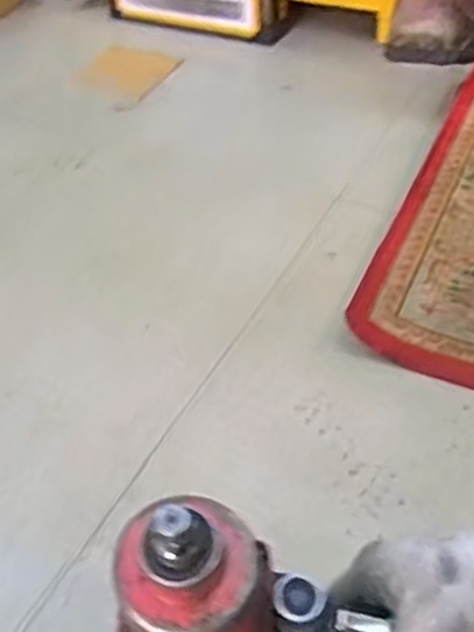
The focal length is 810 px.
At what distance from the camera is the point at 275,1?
1333mm

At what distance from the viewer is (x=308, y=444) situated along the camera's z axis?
766mm

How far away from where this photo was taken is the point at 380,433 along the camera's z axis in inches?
30.28

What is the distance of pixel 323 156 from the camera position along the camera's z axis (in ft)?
3.729

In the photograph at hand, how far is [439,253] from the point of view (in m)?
0.945

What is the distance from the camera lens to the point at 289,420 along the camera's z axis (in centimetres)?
78.4

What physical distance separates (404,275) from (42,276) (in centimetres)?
42.0

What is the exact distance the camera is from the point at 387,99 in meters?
1.221

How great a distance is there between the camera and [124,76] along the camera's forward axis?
128.8 cm

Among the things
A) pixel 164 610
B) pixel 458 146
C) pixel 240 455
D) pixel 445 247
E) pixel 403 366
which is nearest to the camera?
pixel 164 610

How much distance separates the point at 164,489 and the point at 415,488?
21.9 cm

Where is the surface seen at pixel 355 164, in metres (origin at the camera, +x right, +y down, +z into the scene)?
(0.157, -0.203, 1.101)

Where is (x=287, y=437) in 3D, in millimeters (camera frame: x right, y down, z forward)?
(46, 113, 772)

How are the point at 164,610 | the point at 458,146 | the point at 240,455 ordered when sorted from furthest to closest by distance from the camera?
the point at 458,146
the point at 240,455
the point at 164,610

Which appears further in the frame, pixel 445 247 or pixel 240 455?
pixel 445 247

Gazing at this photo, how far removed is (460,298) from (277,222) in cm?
24.9

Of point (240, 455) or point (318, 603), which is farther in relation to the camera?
point (240, 455)

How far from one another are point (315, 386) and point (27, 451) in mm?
285

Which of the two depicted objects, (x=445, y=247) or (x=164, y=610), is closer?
(x=164, y=610)

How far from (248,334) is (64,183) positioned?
1.362 feet

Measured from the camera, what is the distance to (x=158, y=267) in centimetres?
97.3

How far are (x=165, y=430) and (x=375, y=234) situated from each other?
366mm

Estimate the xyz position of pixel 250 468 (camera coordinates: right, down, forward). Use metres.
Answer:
(0.012, 0.138, 0.744)
